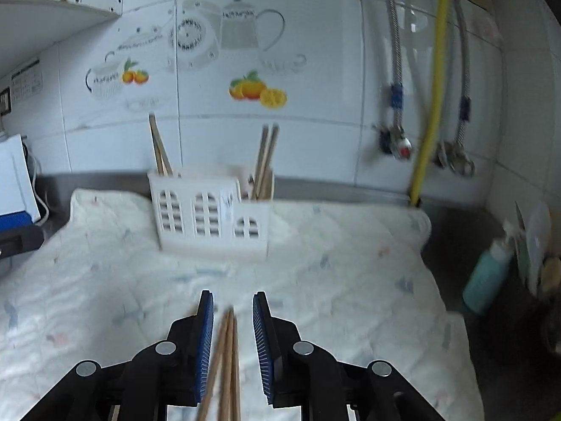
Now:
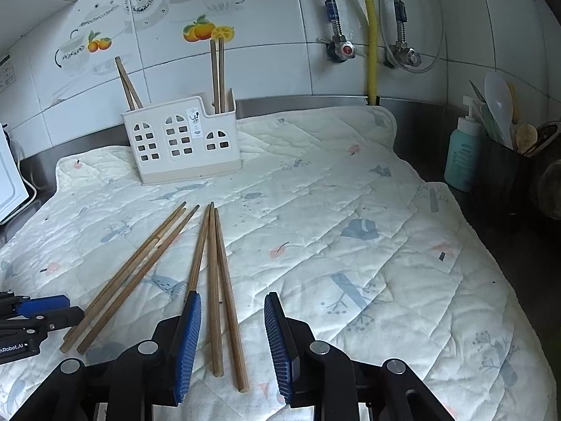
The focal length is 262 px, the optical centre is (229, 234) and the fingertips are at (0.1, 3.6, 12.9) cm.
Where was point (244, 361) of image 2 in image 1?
out of view
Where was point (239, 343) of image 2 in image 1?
out of view
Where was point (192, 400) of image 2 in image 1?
out of view
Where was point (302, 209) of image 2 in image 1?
[322, 335]
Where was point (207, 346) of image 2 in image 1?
out of view
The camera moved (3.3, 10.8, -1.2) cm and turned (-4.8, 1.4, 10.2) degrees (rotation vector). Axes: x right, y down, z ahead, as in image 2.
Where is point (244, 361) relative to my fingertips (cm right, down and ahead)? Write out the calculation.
Same point in image 1: out of view, so can't triangulate
Depth by eye ~ 16.3 cm
Right of the camera ~ 1.0 cm
Down from the camera ~ 8.7 cm
From the fingertips = (right, down, depth) - fingertips = (1.0, 8.7, 16.3) - (0.1, 3.6, 12.9) = (0.9, 5.1, 3.4) cm
Is that point where the fingertips would close? no
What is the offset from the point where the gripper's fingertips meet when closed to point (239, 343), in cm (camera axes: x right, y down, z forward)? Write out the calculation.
Same point in image 1: out of view, so can't triangulate
Depth by eye ~ 17.5 cm
Right of the camera ~ 0.7 cm
Down from the camera ~ 7.8 cm
From the fingertips = (right, down, depth) - fingertips = (0.7, 7.8, 17.5) - (0.1, 3.6, 12.9) = (0.6, 4.2, 4.6) cm
Is that point where the fingertips would close? no
